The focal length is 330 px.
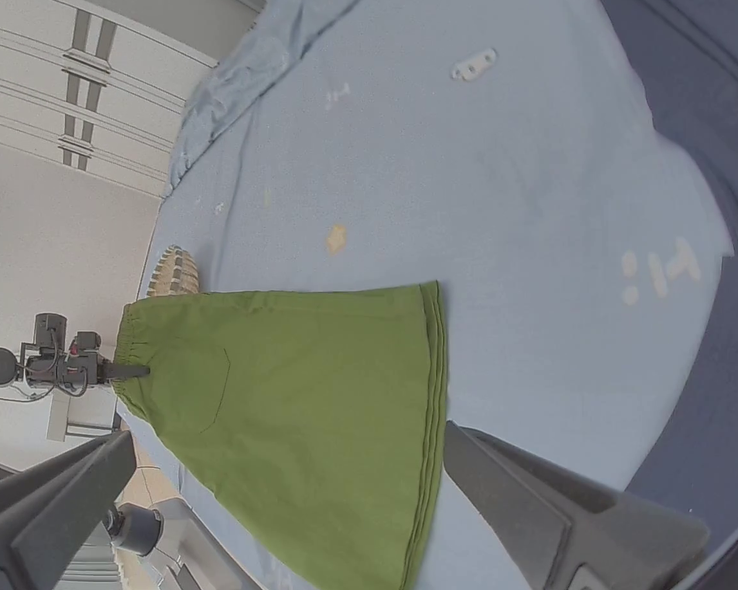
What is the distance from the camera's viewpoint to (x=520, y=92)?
25.8 centimetres

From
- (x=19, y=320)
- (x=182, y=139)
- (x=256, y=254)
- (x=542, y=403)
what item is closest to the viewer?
(x=542, y=403)

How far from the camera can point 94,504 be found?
0.053 metres

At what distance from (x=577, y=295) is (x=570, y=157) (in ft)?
0.329

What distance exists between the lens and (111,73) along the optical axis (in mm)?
1039

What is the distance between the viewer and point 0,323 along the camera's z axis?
189.8cm

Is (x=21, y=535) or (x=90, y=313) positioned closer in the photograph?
(x=21, y=535)

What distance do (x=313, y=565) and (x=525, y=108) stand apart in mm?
434

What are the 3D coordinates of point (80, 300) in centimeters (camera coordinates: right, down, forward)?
(-277.4, 10.1, 245.2)

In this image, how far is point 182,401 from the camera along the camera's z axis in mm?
430

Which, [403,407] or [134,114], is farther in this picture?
[134,114]

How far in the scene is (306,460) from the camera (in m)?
0.318

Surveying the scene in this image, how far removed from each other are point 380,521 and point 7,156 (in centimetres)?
418.3

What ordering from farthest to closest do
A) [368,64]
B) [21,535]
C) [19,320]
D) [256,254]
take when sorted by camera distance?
1. [19,320]
2. [256,254]
3. [368,64]
4. [21,535]

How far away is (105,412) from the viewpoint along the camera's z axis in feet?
8.681

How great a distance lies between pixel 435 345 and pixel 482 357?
39 mm

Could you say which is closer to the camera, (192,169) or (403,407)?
(403,407)

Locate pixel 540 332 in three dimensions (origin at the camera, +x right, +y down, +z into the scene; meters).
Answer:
(0.116, 0.025, 0.221)

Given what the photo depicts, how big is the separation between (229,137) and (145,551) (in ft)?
3.136

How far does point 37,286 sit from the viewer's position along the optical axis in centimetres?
215.4

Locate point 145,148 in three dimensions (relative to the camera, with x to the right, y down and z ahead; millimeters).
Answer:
(-1343, -916, 1630)

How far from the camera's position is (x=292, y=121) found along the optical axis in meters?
0.534

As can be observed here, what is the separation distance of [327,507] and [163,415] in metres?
0.309
